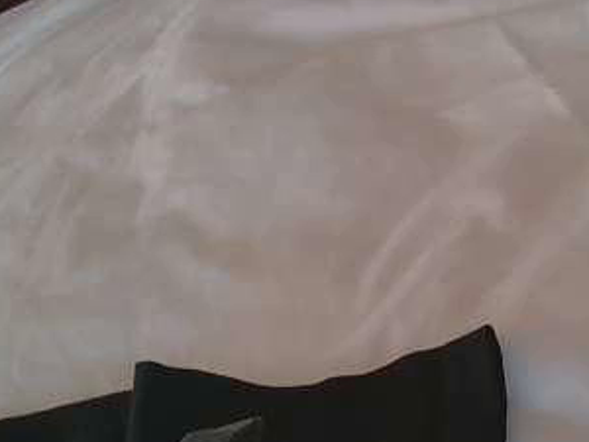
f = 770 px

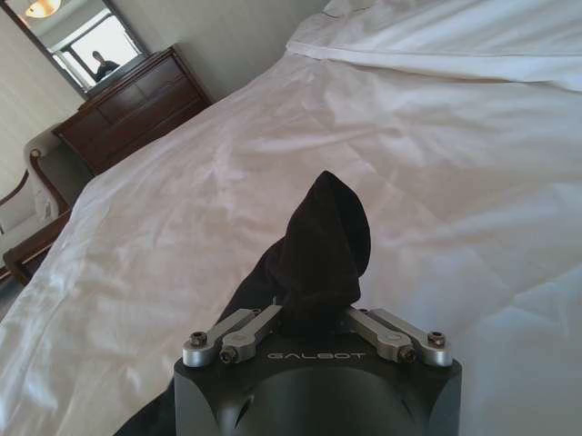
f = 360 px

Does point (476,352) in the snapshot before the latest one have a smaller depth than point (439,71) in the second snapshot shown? Yes.
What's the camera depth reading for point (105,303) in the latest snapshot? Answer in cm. 62.9
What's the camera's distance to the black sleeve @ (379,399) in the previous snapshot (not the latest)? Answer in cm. 26.1
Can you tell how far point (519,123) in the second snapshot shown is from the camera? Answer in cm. 40.5
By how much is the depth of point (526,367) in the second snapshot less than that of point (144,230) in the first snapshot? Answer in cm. 24.7
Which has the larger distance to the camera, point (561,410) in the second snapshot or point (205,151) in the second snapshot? point (205,151) in the second snapshot
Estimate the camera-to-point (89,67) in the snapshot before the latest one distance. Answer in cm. 83.0
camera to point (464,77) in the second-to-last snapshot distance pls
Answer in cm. 43.3
